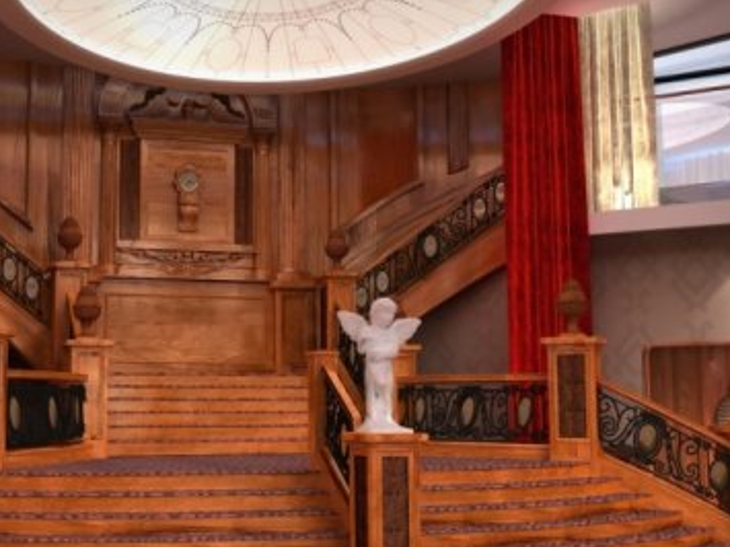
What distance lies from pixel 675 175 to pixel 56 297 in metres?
5.92

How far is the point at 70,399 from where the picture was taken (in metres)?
8.26

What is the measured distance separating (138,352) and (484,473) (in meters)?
5.04

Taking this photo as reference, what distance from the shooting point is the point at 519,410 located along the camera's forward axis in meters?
8.64

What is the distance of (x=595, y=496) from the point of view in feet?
25.2

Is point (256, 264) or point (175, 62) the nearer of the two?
point (175, 62)

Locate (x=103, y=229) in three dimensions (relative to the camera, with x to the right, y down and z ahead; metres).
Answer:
(-2.80, -0.48, 11.91)

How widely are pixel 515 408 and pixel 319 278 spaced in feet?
10.6

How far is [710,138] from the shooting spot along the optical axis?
34.6 ft

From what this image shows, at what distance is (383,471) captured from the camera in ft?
19.6

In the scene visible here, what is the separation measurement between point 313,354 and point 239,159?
5.48 meters

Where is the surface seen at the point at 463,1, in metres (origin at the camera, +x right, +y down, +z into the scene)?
(0.78, -2.16, 9.08)

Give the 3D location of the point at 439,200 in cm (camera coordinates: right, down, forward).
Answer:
(82, -81, 1270)

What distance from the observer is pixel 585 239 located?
425 inches

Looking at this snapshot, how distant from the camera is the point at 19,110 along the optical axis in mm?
11918

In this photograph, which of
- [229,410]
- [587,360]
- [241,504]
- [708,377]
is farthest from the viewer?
[708,377]

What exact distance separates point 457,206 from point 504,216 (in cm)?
61

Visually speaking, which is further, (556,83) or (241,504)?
(556,83)

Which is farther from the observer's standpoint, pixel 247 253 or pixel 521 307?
pixel 247 253

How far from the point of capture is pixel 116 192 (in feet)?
39.4

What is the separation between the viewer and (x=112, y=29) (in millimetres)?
9335

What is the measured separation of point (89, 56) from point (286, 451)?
12.6 ft

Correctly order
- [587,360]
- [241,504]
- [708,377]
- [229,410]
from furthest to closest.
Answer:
1. [708,377]
2. [229,410]
3. [587,360]
4. [241,504]
